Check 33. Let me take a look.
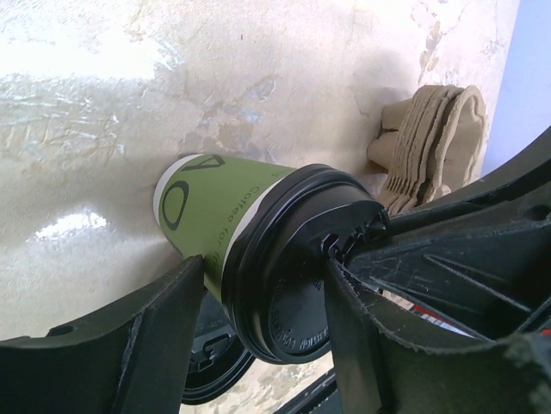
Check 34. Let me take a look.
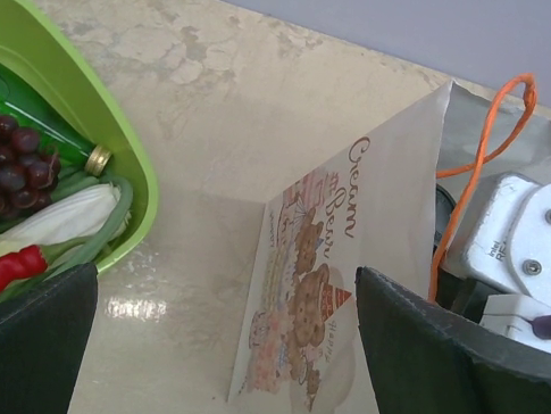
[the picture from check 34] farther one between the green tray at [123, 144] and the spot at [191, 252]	The spot at [191, 252].
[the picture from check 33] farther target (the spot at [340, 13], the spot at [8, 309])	The spot at [340, 13].
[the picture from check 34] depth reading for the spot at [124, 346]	0.40 meters.
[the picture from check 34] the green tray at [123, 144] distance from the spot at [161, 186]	0.08 meters.
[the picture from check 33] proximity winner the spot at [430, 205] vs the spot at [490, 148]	The spot at [430, 205].
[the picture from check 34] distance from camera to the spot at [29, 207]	0.35 meters.
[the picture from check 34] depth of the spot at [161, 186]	0.45 meters.
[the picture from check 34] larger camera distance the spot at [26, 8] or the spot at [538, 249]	The spot at [26, 8].
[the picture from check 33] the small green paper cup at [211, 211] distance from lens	0.15 meters.
